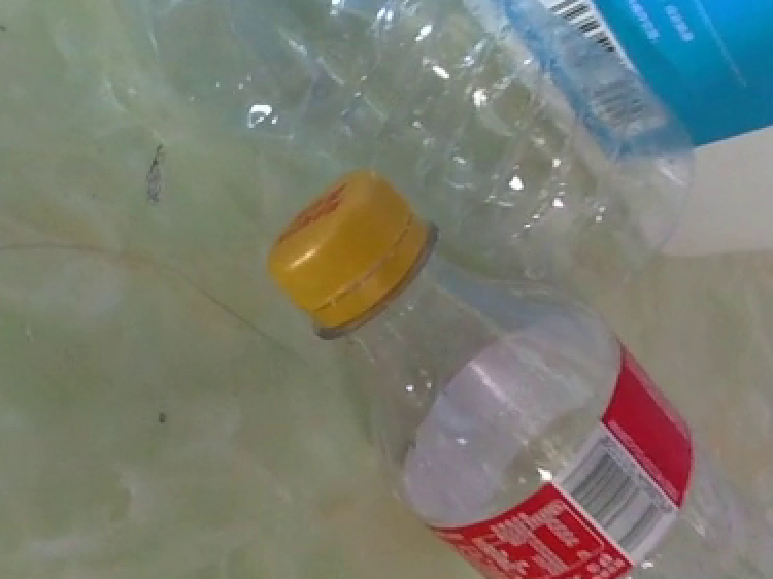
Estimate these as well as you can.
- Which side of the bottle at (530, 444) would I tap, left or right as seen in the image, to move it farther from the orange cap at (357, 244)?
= left
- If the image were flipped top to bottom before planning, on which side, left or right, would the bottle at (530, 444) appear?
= right
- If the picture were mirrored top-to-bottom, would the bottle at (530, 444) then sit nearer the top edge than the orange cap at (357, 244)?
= yes
